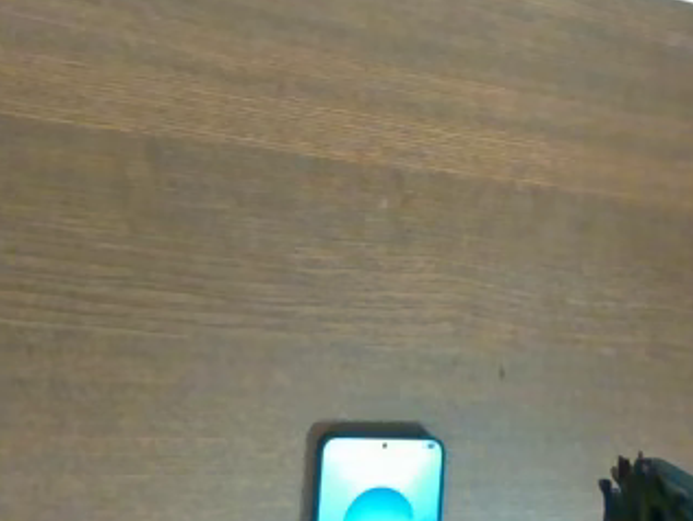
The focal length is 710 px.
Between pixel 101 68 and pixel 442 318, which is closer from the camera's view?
pixel 101 68

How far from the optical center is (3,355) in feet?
1.113

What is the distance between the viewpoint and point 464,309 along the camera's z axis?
43.8 centimetres

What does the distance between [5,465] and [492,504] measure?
277 mm

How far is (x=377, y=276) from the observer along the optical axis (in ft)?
1.368

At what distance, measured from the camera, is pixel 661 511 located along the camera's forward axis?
0.091 metres

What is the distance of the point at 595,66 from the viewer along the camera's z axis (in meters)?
0.485

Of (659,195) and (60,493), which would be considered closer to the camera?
(60,493)

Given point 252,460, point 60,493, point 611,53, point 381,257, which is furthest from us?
point 611,53

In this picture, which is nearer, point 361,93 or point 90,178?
point 90,178

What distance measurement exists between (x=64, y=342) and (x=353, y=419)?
0.163 metres

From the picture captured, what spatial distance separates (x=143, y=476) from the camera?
362 mm

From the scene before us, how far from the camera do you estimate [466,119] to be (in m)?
0.446

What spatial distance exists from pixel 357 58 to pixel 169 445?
0.243m

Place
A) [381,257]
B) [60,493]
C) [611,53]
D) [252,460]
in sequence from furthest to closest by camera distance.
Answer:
[611,53], [381,257], [252,460], [60,493]

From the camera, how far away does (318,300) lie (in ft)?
1.321

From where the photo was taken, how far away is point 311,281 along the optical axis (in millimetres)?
402

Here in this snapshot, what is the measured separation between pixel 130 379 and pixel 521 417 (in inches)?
9.38

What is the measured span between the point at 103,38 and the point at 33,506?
0.241 meters

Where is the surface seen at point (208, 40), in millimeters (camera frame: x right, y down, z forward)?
(-77, -122, 386)

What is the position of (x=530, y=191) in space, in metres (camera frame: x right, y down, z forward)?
(0.116, -0.044, 0.460)

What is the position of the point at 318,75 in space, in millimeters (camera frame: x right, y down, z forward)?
(-17, -107, 409)

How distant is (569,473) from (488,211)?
173mm
